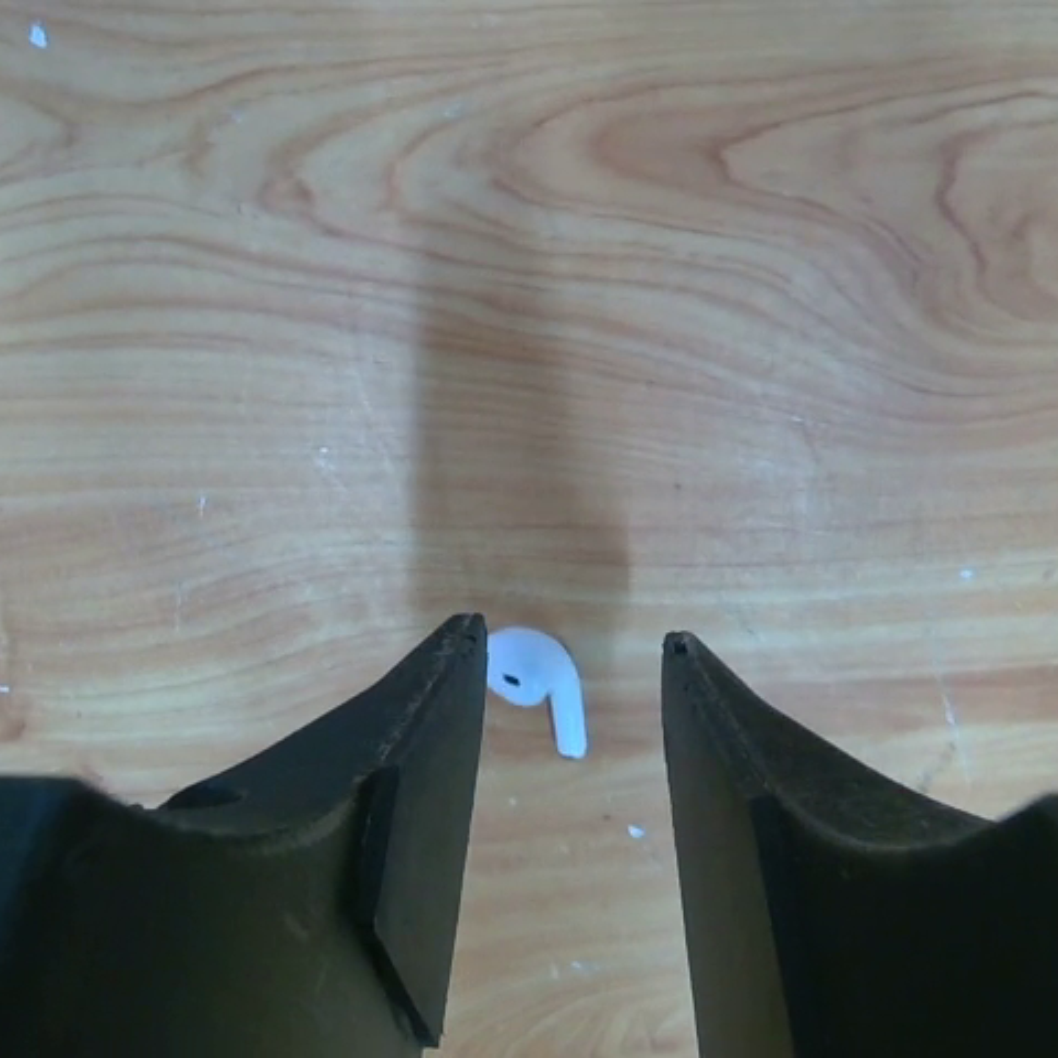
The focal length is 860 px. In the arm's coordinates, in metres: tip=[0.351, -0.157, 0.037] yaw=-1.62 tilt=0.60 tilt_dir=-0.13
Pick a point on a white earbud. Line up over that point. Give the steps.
White earbud: at (530, 666)
Where the gripper would land: (562, 598)
Error right in the image: about -0.006 m
Error up in the image: about -0.015 m
Image right, in the arm's axes = (cos(yaw), sin(yaw)) = (cos(-1.62), sin(-1.62)) = (-0.049, -0.999)
Image up, in the arm's axes = (-sin(yaw), cos(yaw)) = (0.999, -0.049)
Move = error right * image right + error up * image up = -0.006 * (-0.049, -0.999) + (-0.015) * (0.999, -0.049) = (-0.015, 0.007) m
Target = tip + move = (0.351, -0.157) + (-0.015, 0.007) = (0.336, -0.150) m
Length of the move = sqrt((-0.015)^2 + 0.007^2) = 0.017 m
Already lined up (within 0.02 m)? 0.017 < 0.02, so yes
